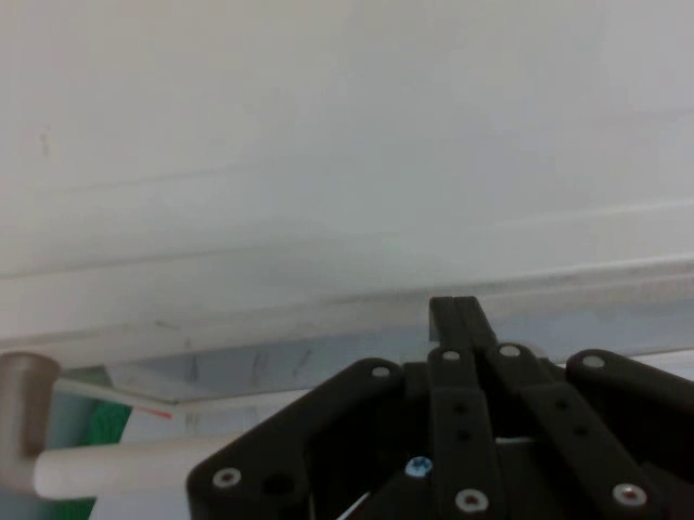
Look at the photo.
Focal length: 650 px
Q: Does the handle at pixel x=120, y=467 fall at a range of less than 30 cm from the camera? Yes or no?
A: yes
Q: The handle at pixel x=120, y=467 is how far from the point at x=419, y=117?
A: 16.5 cm
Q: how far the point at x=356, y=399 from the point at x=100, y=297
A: 13.8 cm
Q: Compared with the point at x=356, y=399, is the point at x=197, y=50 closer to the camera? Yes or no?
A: no
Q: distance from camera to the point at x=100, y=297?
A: 23.6 cm
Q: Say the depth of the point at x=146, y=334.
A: 24.0 cm
